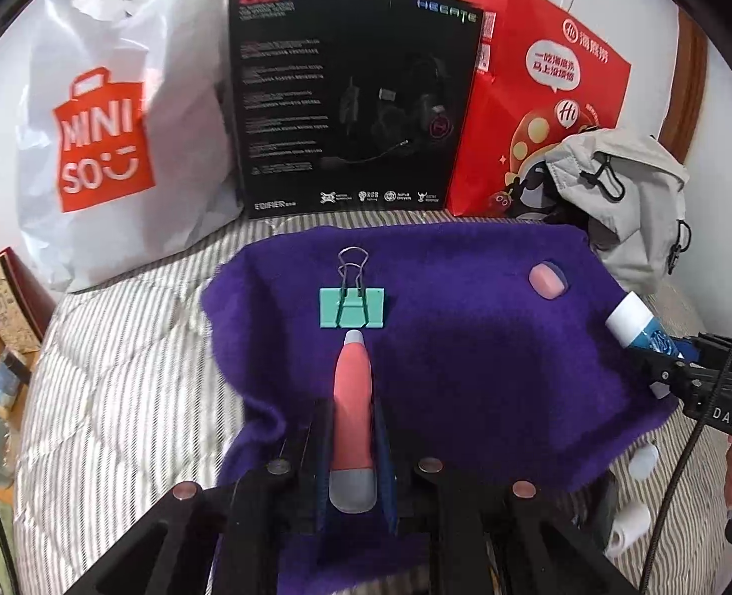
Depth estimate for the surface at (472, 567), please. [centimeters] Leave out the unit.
3.9
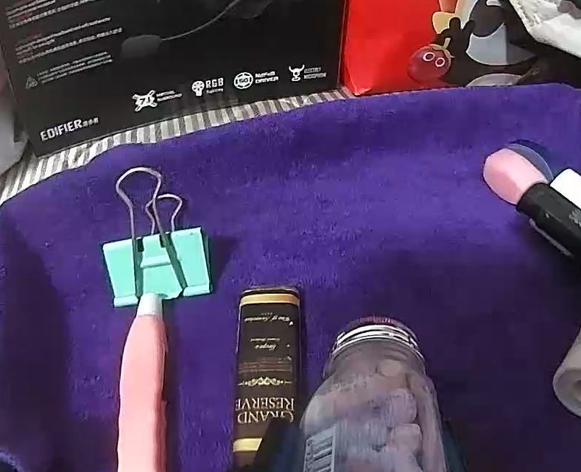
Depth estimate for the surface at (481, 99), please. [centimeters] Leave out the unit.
23.5
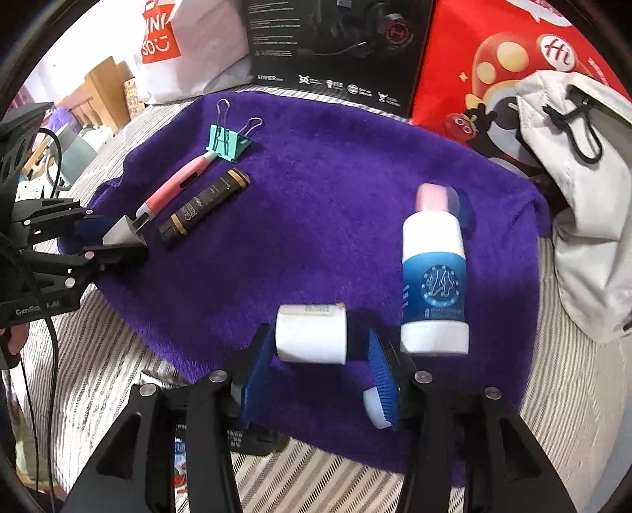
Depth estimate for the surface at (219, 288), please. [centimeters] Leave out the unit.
14.1
